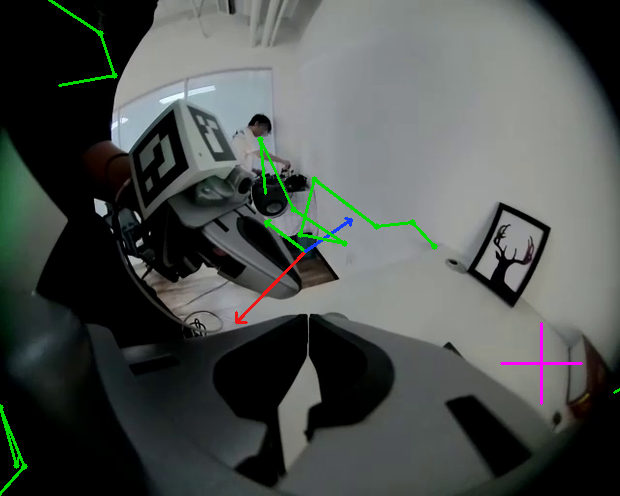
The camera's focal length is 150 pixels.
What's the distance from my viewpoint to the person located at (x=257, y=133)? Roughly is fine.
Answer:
146 cm
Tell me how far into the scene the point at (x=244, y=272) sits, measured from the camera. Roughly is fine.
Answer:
11 cm
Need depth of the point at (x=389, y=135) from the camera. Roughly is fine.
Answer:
49 cm
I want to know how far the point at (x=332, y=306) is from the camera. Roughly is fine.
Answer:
23 cm
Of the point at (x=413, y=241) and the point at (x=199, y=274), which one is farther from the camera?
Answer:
the point at (x=199, y=274)
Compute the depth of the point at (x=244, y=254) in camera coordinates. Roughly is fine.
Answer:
11 cm
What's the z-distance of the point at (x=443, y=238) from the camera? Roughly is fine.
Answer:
39 cm
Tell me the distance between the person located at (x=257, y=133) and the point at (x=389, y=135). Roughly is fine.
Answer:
165 cm
